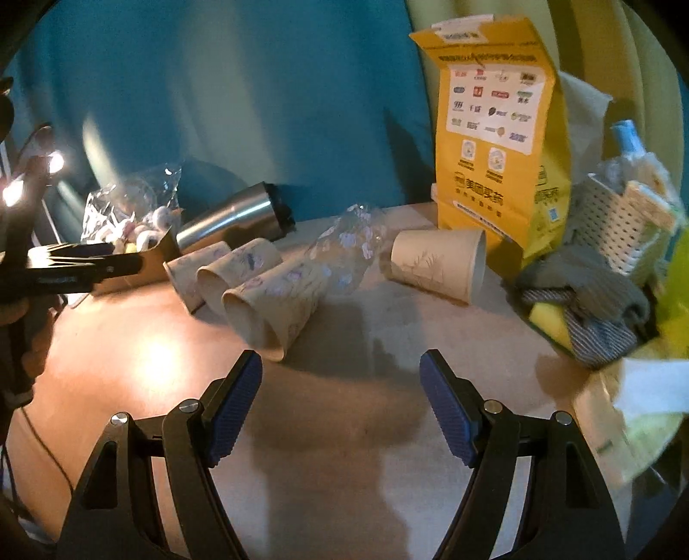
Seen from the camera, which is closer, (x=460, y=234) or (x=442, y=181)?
(x=460, y=234)

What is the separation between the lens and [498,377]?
6.99 inches

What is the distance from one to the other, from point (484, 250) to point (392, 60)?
30.1 centimetres

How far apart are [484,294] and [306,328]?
0.602ft

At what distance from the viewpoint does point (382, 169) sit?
1.274 ft

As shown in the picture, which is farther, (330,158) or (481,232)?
(330,158)

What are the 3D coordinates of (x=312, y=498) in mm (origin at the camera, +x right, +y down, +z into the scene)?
(-20, 145, 135)

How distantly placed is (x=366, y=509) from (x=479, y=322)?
18.4cm

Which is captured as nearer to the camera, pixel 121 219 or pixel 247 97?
pixel 247 97

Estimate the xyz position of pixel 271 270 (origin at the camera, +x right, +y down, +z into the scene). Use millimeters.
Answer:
(-62, -11, 232)

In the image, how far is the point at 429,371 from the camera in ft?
0.346

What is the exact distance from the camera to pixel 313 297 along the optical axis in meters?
0.234

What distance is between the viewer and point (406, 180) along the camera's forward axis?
0.405 m

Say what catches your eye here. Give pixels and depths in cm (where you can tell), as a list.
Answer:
- yellow paper bag (495,129): 18.6 cm
- blue wall (258,107): 31.4 cm
- crumpled clear wrapper (349,245)
- white perforated basket (616,228)
- sponge (550,324): 17.8 cm

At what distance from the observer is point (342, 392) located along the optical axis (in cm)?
19.9

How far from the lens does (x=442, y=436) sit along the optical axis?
0.155 metres

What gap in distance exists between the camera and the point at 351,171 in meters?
0.387

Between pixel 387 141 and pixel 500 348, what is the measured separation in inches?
12.84
